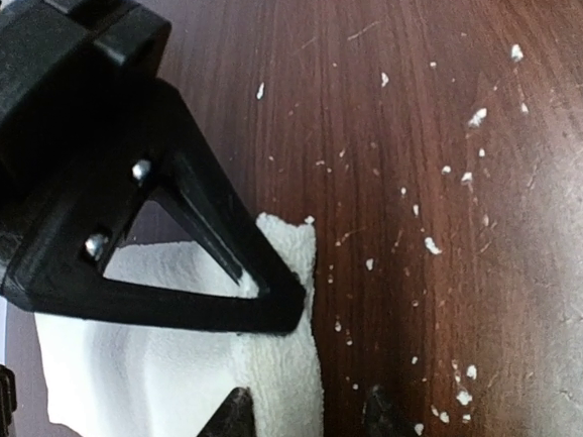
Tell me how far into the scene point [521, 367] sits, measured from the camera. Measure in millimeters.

73 millimeters

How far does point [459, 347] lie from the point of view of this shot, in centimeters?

8.5 centimeters

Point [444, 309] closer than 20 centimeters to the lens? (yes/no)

yes

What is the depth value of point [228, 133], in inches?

6.5 inches

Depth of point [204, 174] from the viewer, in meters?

0.088 meters

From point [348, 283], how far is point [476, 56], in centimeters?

9.6 centimeters

